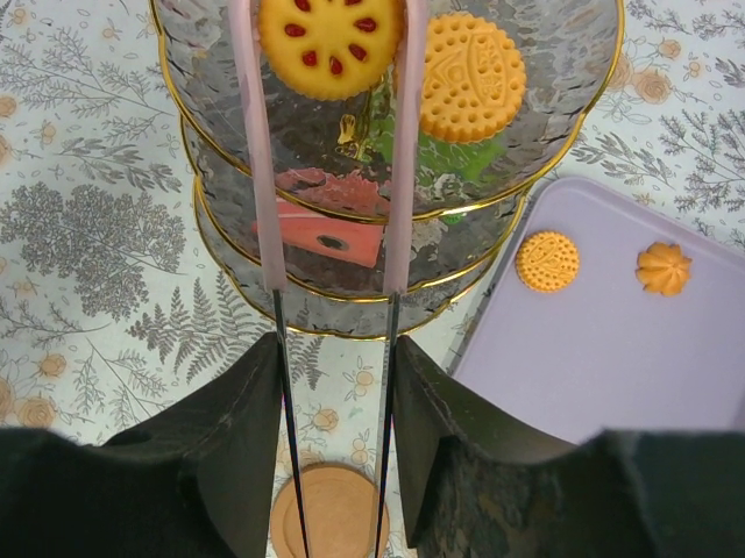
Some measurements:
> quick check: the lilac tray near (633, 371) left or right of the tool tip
Right
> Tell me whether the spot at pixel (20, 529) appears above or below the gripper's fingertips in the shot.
Below
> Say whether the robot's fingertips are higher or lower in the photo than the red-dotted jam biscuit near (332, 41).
Lower
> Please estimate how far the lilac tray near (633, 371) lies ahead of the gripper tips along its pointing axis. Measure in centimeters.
Around 12.0 cm
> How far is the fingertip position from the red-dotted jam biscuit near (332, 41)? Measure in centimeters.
Around 8.2 cm
